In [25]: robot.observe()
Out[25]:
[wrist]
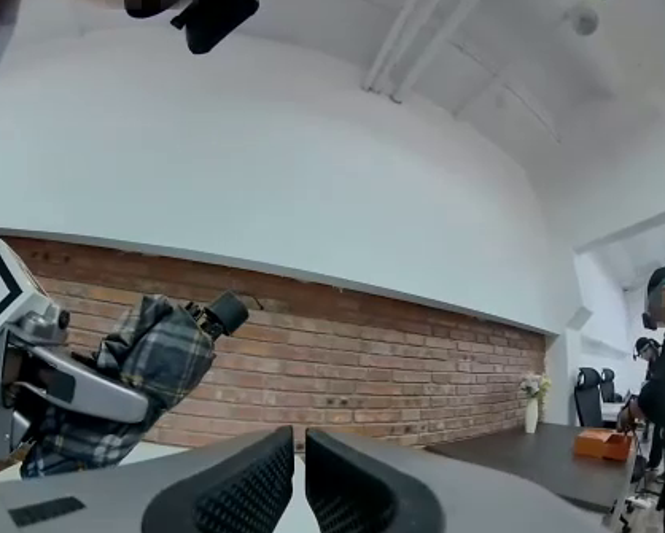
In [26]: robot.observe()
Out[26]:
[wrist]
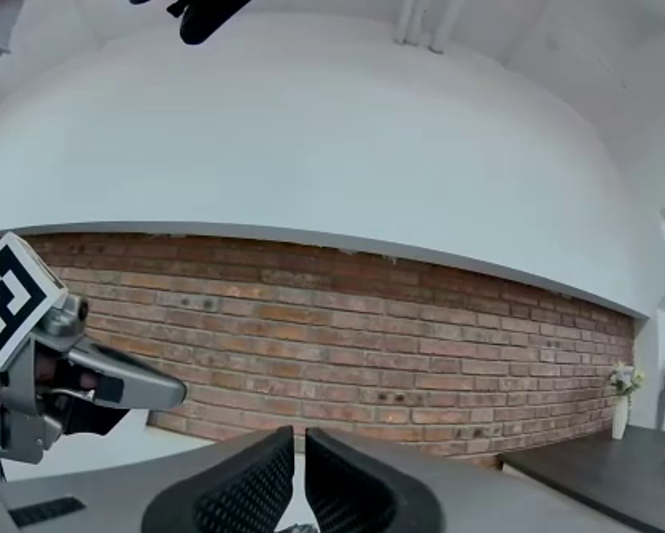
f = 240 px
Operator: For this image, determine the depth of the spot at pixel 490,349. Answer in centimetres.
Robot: The camera is 82.5 centimetres from the spot at pixel 490,349.
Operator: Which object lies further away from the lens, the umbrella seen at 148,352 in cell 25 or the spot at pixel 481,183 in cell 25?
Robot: The farther one is the spot at pixel 481,183 in cell 25.
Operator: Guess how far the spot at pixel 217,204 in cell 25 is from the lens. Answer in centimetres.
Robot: It's 85.4 centimetres away.
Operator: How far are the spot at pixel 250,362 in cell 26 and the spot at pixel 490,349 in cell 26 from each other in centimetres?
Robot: About 89.2 centimetres.
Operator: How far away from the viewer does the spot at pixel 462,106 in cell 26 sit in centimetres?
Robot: I'd say 109.8 centimetres.
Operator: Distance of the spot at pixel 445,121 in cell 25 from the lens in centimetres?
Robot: It's roughly 186.9 centimetres from the lens.
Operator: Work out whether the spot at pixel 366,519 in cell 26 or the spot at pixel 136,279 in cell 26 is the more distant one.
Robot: The spot at pixel 136,279 in cell 26 is the more distant one.
